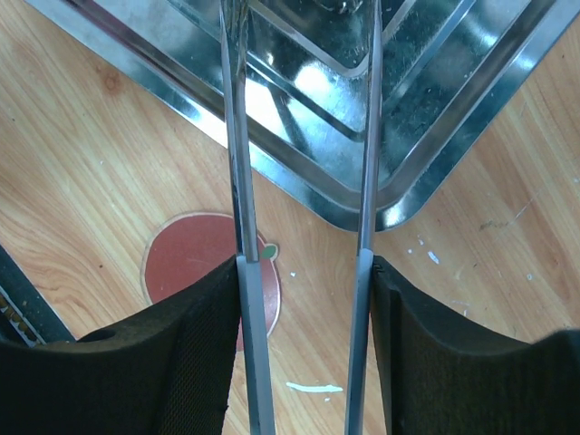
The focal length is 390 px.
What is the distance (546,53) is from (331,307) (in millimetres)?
168

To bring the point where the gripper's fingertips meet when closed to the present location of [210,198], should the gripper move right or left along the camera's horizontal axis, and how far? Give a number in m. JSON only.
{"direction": "left", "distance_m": 0.050}

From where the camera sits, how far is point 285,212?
0.706 feet

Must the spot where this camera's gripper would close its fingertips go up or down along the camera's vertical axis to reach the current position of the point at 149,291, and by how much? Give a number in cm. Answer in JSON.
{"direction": "down", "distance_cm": 2.5}

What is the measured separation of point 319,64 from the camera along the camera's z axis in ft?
0.644

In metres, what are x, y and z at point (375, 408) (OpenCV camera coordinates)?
(0.022, 0.048, 0.097)

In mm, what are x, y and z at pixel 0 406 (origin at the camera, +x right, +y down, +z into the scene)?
(-26, 17, 37)

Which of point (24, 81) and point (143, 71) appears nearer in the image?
point (143, 71)

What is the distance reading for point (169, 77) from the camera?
20.2 centimetres

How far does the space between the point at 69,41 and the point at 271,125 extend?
115 millimetres

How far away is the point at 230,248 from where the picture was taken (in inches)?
8.81

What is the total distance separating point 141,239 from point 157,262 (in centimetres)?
1.6

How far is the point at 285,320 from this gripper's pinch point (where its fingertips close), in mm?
90

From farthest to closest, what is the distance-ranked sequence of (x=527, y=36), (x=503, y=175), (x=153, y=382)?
(x=503, y=175), (x=527, y=36), (x=153, y=382)

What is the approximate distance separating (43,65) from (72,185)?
65mm

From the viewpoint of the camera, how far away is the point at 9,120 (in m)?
0.227

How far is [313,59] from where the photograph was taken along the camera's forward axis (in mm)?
196

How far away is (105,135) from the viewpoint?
22.1cm

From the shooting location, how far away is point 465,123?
0.182 metres

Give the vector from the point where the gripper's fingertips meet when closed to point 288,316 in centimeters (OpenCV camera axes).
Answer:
(-0.7, 3.9, 7.9)

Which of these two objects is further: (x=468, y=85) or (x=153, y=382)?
(x=468, y=85)

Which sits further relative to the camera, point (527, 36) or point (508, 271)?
point (508, 271)

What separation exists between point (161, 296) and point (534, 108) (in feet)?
0.748

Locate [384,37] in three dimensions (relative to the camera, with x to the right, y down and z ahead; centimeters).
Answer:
(4.7, -8.9, 18.9)

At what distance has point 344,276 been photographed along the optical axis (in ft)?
0.715

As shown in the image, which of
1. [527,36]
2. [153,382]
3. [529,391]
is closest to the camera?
[529,391]

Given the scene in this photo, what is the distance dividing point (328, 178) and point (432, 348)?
0.149 meters
